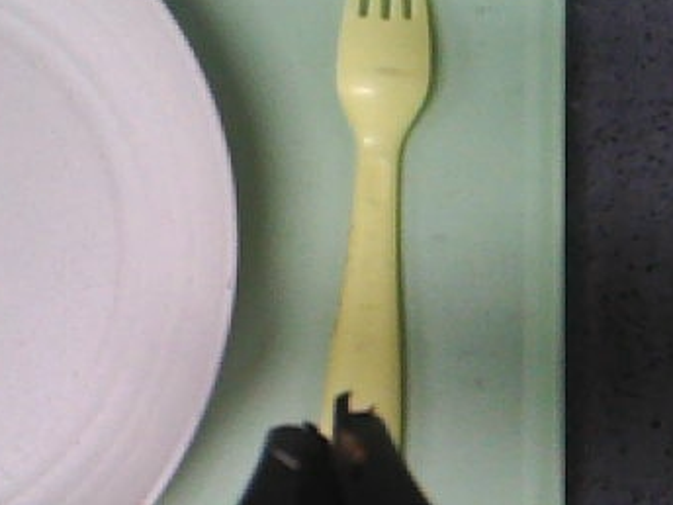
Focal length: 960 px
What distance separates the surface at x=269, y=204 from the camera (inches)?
about 10.8 inches
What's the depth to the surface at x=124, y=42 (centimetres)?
about 27.1 centimetres
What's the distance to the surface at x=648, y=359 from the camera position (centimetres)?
about 26.3 centimetres
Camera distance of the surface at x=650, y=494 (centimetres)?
about 25.9 centimetres
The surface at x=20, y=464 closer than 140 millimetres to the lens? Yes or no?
no
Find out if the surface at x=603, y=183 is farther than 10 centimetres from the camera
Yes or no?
yes
